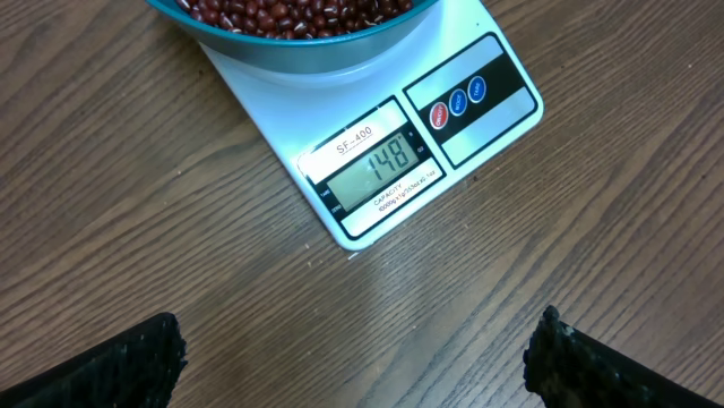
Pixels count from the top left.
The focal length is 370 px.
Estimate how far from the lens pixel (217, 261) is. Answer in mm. 214 mm
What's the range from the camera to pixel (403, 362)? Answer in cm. 21.8 cm
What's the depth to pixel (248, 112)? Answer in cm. 20.4 cm
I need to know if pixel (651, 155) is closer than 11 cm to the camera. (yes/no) no
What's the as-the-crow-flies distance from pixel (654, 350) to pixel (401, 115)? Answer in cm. 21.9 cm
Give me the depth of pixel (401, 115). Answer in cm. 21.1 cm
